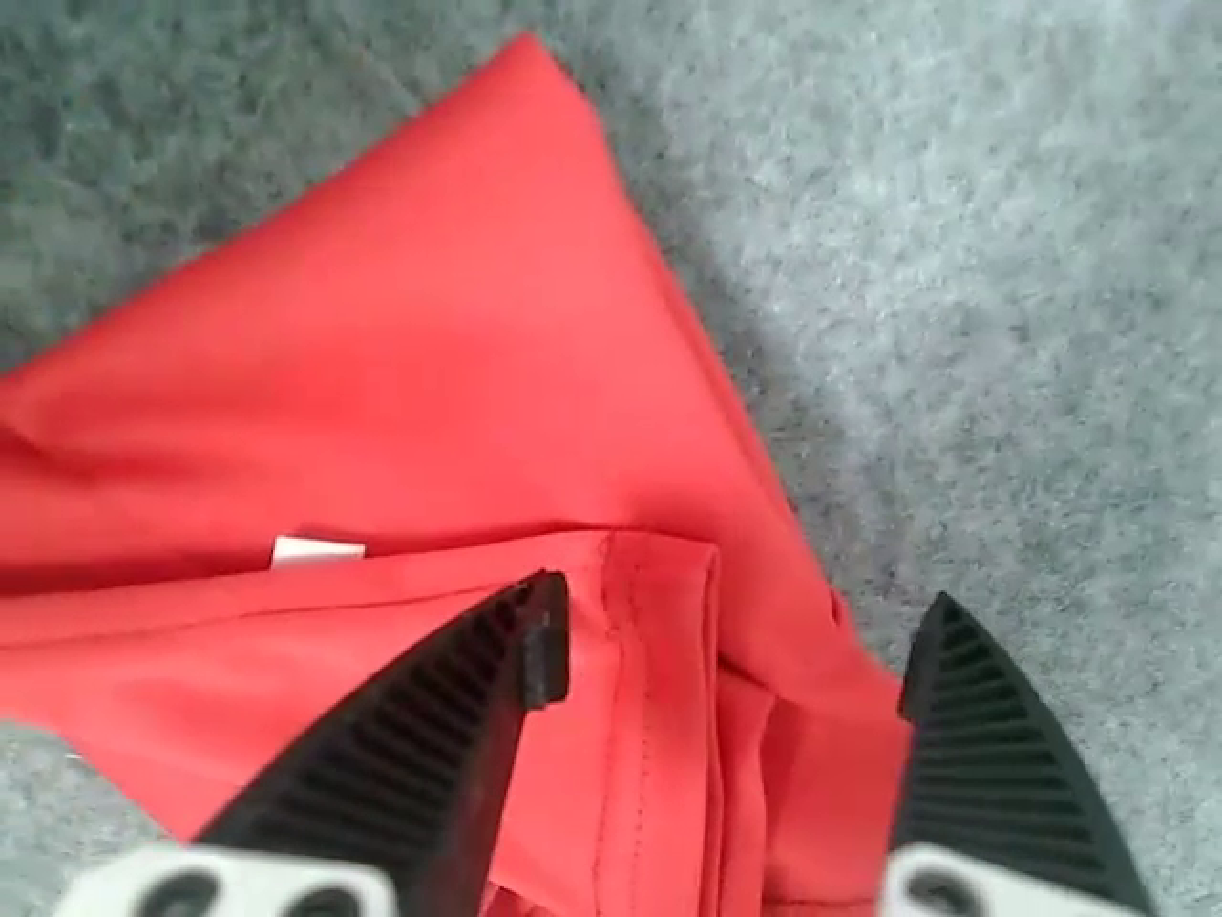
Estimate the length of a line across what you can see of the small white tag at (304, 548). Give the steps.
True size ≈ 1.3 cm
Opposite edges: (274, 552), (357, 542)
Apparent size = sqrt((357 - 274)^2 + (552 - 542)^2) = 84 px
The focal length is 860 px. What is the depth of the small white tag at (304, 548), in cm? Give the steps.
Distance from the camera = focal length * true size / apparent size = 860 * 1.3 / 84 = 13.3 cm
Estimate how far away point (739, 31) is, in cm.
13.4
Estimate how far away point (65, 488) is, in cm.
13.6
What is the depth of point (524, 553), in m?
0.15
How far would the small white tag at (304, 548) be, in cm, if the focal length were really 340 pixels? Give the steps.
Distance from the camera = focal length * true size / apparent size = 340 * 1.3 / 84 = 5.3 cm
